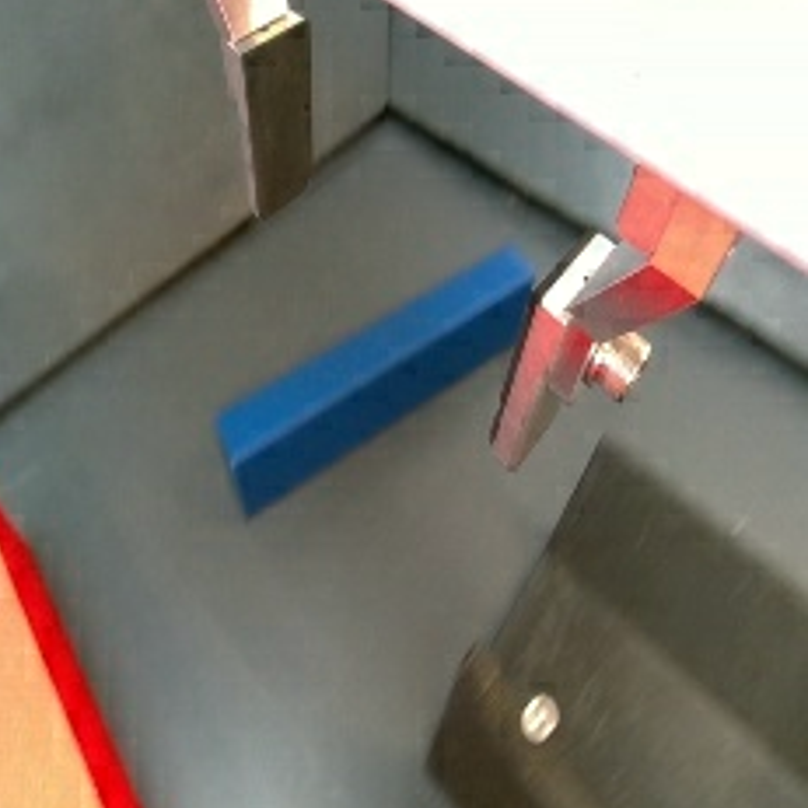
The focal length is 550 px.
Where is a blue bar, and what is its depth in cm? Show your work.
Position in the image: (369, 393)
Edge pixels: (229, 468), (529, 270)
Size in the image = √((529 − 229)² + (468 − 270)²) = 359 px
Real size ≈ 15.0 cm
Depth = focal length × real size ÷ size in the image = 550 × 15.0 ÷ 359 = 23.0 cm
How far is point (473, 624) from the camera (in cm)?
20.6
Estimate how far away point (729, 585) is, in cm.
18.2
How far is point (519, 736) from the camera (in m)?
0.127
